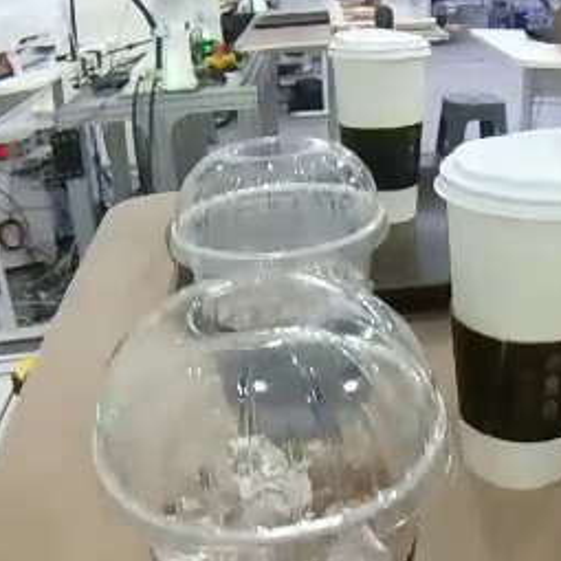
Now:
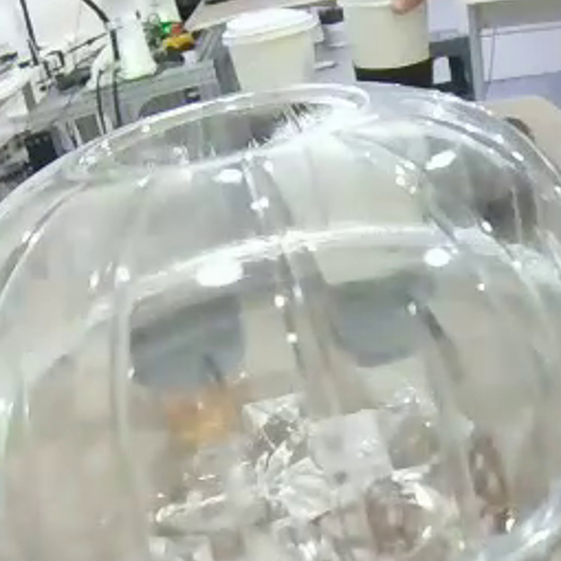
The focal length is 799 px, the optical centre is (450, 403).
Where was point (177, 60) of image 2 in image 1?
[219, 79]
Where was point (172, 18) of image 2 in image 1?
[215, 38]
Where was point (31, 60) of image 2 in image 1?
[69, 55]
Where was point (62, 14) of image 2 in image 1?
[108, 13]
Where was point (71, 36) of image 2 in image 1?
[112, 37]
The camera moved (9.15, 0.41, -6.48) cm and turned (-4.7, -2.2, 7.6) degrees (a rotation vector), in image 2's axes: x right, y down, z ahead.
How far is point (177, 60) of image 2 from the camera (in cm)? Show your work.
Same point in image 1: (219, 79)
Lens distortion: too large to triangulate
Depth ≈ 214.5 cm
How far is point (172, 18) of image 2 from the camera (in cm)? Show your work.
Same point in image 1: (215, 38)
Lens distortion: too large to triangulate
Depth ≈ 241.7 cm
